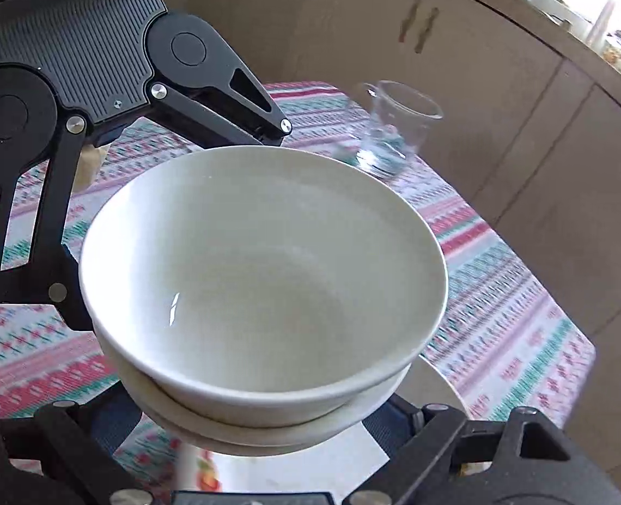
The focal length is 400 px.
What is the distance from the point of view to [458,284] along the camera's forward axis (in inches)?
15.33

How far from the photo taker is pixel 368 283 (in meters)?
0.135

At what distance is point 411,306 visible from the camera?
0.115 m

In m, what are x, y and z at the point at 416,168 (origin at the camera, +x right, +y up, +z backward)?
(0.142, 0.112, -0.519)

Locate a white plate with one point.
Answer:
(443, 395)

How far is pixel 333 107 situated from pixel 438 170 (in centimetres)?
56.6

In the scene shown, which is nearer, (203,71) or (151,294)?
(151,294)

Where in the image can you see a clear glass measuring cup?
[397,133]

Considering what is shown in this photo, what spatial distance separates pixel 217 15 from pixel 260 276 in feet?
5.722

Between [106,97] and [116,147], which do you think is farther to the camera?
[116,147]

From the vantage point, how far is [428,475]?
6.4 cm

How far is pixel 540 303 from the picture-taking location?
421 mm

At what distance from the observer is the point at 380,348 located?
0.116 m

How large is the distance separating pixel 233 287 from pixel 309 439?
0.068 meters

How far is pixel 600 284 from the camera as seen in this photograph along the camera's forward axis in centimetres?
76.8

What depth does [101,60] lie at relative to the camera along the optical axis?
0.417ft

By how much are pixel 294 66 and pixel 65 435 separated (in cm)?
141.4

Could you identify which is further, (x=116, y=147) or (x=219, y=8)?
(x=219, y=8)

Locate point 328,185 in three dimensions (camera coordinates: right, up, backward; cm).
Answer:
(0.7, 2.4, -14.7)
